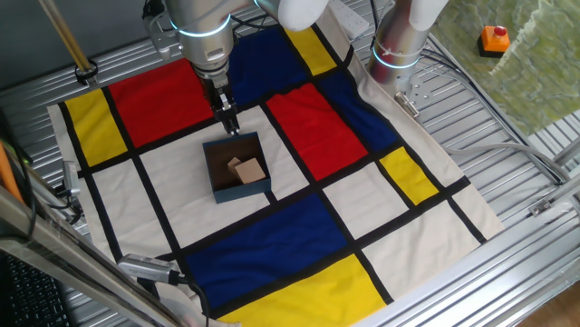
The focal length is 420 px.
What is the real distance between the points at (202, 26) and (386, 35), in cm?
52.5
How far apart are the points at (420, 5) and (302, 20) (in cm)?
37.4
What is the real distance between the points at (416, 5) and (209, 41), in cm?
46.5
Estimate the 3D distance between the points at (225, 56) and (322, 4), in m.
0.202
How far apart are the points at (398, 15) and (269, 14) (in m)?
0.429
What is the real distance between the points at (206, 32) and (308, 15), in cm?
16.9
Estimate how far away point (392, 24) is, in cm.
98.6
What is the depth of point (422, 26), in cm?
96.1
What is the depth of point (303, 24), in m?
0.653
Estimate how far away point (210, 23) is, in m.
0.667
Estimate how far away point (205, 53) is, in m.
0.719
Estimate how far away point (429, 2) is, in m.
0.883
